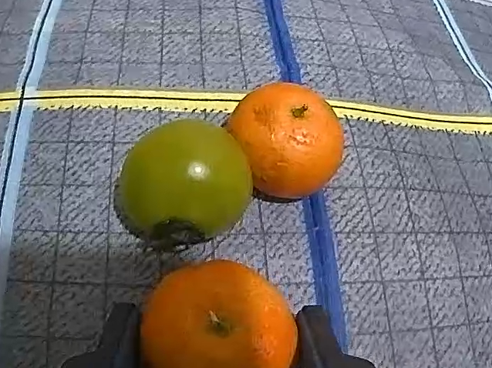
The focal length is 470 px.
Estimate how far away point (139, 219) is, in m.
0.127
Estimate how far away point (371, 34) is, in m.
0.206
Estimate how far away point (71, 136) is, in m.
0.160
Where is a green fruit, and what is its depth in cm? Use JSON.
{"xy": [186, 181], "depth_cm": 12.2}
